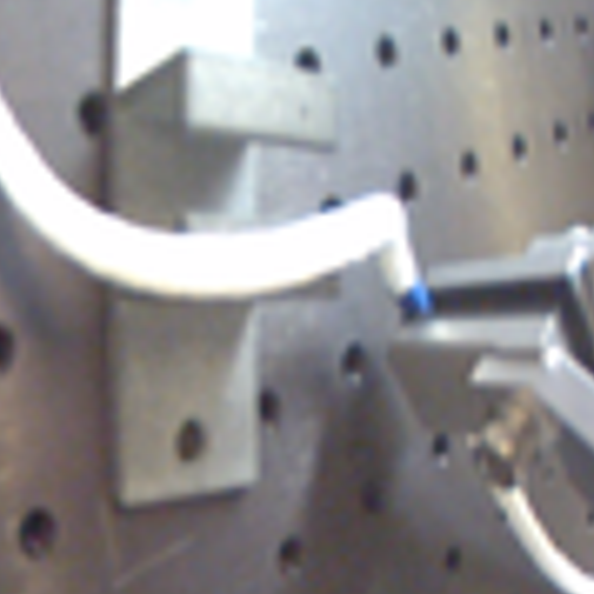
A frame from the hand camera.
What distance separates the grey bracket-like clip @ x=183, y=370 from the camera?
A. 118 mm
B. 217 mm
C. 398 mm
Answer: A.
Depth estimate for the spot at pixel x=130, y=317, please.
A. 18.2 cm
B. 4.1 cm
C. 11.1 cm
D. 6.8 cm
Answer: C.
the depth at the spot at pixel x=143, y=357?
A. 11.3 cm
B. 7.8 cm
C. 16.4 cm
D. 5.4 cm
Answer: A.
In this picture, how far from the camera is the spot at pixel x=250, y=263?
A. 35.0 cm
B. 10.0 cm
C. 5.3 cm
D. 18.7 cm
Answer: B.
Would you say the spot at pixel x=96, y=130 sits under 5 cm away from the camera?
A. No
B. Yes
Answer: A.
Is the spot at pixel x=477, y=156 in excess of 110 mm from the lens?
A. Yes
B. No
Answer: A.
